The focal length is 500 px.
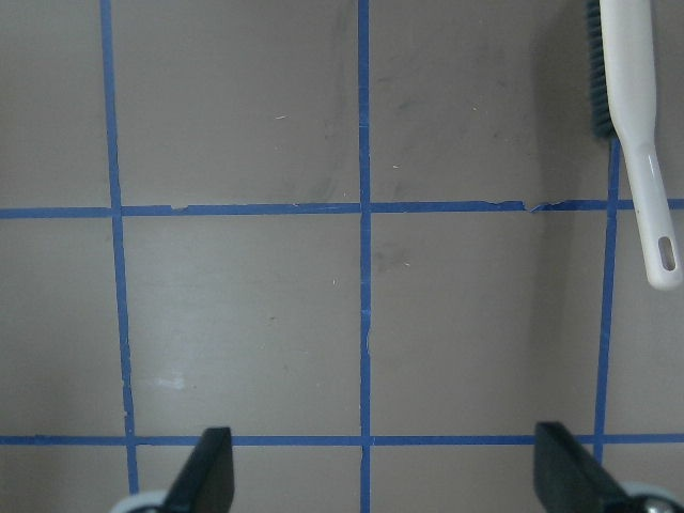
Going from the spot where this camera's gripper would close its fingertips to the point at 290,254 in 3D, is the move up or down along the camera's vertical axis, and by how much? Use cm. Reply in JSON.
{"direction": "up", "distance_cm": 6.1}

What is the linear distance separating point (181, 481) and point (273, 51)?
42.8cm

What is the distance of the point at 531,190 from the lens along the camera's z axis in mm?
476

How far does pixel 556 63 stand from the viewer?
1.513 feet

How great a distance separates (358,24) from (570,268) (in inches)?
12.17

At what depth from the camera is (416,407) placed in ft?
1.659

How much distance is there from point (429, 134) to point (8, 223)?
0.423m

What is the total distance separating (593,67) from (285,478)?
1.655 feet

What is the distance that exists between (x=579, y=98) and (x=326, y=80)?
238 mm

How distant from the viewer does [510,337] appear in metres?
0.494

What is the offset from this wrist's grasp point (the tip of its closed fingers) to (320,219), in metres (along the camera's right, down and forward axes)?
(-0.035, -0.095, 0.323)

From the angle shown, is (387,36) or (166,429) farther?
(166,429)

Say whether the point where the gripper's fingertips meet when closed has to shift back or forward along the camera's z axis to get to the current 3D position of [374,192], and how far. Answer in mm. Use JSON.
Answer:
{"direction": "forward", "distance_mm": 319}

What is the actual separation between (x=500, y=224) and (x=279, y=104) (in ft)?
0.793

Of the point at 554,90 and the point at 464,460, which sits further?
the point at 464,460

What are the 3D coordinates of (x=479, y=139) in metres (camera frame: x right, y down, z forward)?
(0.129, -0.113, 0.471)

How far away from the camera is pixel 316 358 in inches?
19.73

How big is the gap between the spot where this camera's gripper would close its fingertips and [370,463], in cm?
38.7

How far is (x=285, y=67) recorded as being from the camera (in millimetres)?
466

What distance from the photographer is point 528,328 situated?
493 mm

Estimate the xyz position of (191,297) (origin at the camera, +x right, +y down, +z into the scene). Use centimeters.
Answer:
(-15.2, 3.9, 49.6)

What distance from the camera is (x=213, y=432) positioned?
5.60 inches

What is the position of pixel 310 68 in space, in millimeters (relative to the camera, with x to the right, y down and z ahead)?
(-31, -178, 466)

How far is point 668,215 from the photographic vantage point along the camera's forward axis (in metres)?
0.405

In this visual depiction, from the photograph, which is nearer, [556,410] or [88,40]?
[88,40]
